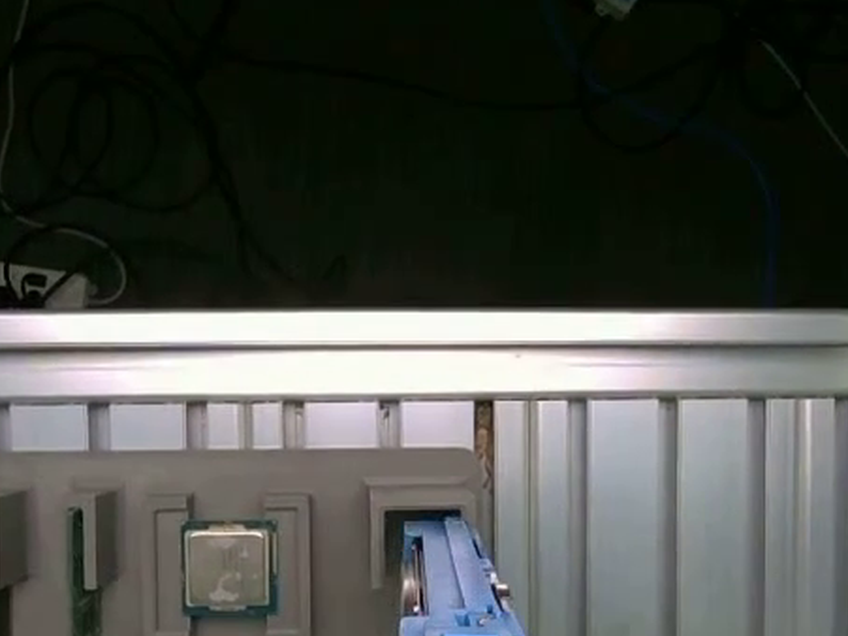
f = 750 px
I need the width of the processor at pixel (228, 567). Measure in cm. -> My estimate is 3.5 centimetres.
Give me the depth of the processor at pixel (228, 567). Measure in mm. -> That's 287 millimetres.
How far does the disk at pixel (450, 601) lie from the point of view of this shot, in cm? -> Looks like 16.6 centimetres.
